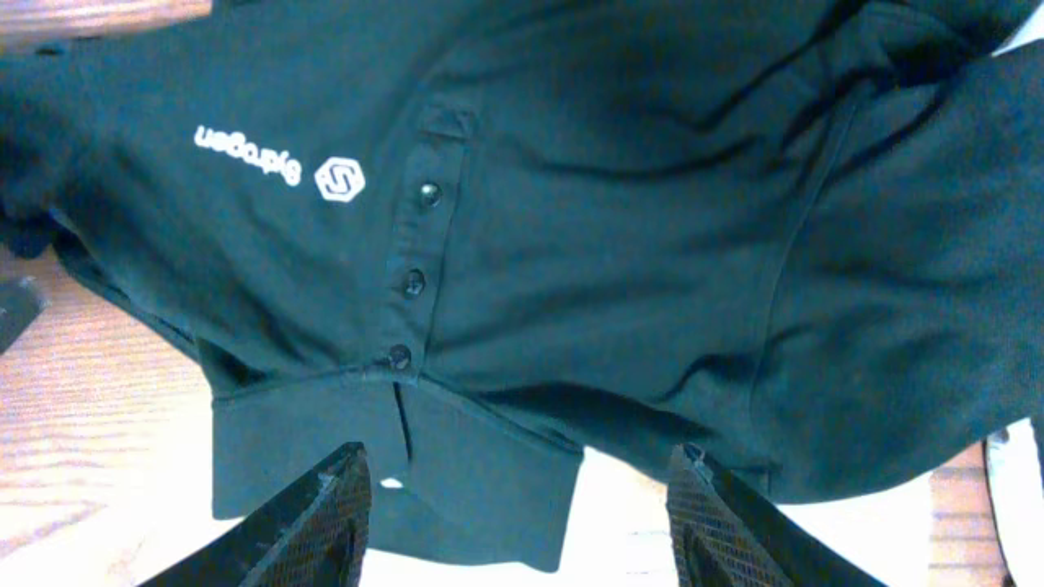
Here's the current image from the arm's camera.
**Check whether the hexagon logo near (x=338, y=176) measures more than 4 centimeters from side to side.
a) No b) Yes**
a

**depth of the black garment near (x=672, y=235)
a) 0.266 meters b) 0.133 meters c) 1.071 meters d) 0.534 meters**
a

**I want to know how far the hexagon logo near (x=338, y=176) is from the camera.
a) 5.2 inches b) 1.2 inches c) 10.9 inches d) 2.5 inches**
c

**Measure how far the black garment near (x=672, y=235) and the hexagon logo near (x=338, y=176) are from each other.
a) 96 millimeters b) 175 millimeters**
b

